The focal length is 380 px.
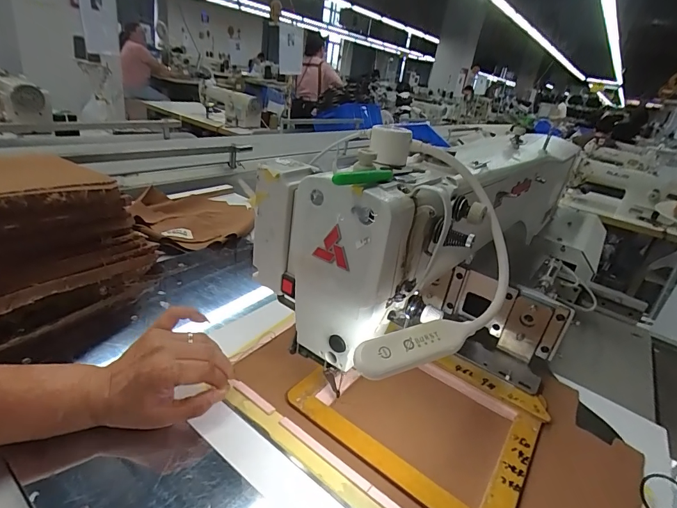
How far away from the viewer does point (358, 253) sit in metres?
0.30

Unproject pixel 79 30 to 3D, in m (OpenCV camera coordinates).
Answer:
(-0.959, -0.828, 1.407)

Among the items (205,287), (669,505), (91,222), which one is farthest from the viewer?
(205,287)

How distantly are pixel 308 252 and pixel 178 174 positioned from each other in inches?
40.17

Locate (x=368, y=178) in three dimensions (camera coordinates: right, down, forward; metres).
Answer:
(0.023, -0.059, 0.293)

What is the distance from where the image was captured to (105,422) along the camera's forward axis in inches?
13.65

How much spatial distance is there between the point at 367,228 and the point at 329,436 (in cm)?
22.7

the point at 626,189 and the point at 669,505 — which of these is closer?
the point at 669,505

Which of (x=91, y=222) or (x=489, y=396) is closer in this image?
(x=489, y=396)

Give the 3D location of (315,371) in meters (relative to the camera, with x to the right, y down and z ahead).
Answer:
(-0.027, 0.140, 0.454)

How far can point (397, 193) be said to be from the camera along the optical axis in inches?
11.86

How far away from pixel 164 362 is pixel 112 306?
0.32m

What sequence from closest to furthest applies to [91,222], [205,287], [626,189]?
1. [91,222]
2. [205,287]
3. [626,189]

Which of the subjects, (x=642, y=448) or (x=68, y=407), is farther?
(x=642, y=448)

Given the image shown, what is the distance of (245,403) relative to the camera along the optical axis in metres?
0.41

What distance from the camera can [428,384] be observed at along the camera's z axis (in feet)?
1.52

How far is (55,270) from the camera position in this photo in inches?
19.64

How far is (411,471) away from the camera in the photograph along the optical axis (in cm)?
36.1

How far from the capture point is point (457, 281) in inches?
21.23

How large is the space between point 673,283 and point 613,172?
4.203 feet

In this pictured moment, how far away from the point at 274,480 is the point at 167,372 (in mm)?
137

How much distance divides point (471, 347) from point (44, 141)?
1.71 metres

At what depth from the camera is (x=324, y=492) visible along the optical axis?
33.6cm
